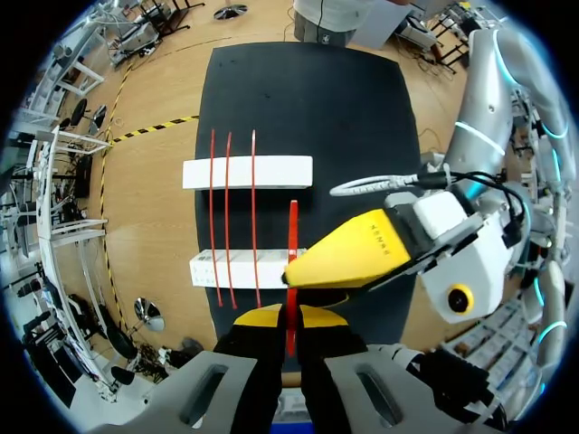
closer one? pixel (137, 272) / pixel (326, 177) pixel (326, 177)
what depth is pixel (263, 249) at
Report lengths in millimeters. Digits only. 502
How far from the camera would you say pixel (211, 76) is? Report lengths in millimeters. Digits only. 425
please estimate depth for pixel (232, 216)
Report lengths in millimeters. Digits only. 487
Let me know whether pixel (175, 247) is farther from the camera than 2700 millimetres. no
